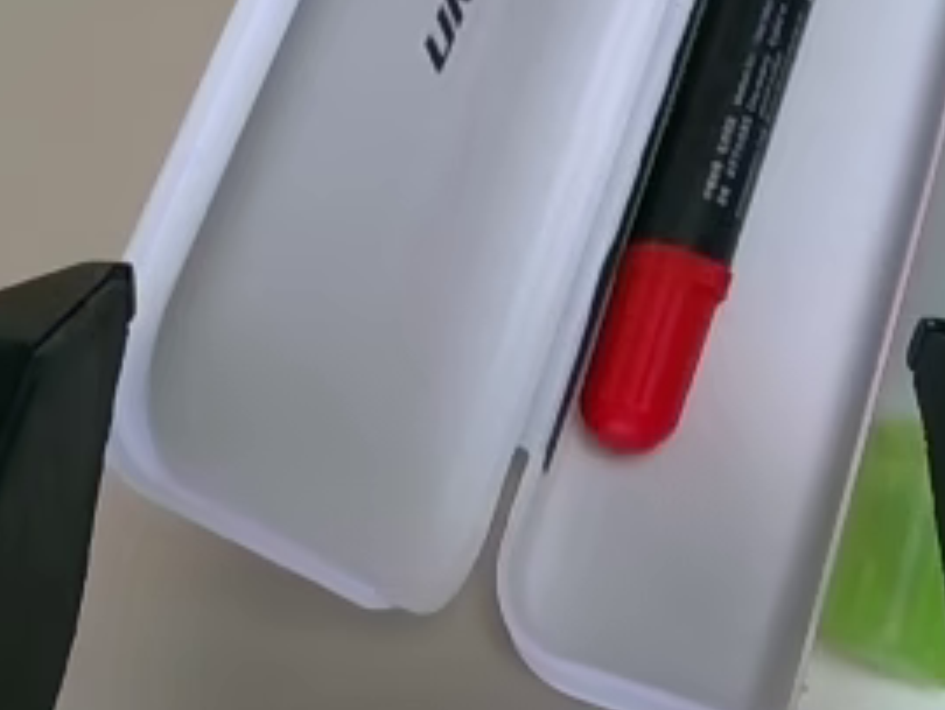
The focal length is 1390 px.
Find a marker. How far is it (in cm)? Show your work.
Position in the image: (677, 267)
Opposite edges: (666, 116), (763, 146)
Apparent size = sqrt((763 - 666)^2 + (146 - 116)^2) = 102 px
Physical size ≈ 1.7 cm
Distance = focal length * physical size / apparent size = 1390 * 1.7 / 102 = 23.2 cm
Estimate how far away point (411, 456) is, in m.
0.207
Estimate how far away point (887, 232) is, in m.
0.236
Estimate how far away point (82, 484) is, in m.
0.108
